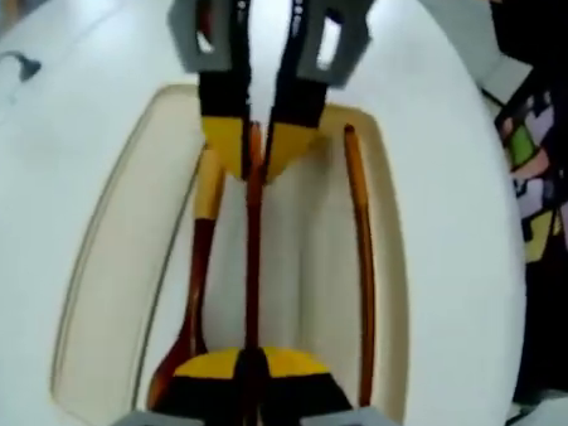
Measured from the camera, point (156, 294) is 11.9 centimetres away.
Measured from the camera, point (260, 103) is 18.4 centimetres away.
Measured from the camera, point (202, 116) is 11.4 centimetres away.
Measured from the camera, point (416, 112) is 21.1 centimetres away.
